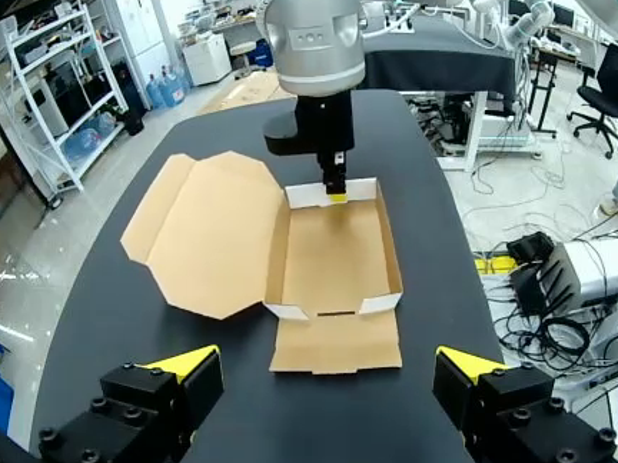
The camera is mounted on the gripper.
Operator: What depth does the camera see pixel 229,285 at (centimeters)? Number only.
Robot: 32.7
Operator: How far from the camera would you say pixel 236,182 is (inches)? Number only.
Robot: 16.7
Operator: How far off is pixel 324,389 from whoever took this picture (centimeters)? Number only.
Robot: 28.5
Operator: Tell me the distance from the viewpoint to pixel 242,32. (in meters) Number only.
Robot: 3.661
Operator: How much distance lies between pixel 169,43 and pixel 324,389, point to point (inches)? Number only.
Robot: 193.5
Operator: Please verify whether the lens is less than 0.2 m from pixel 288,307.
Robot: No
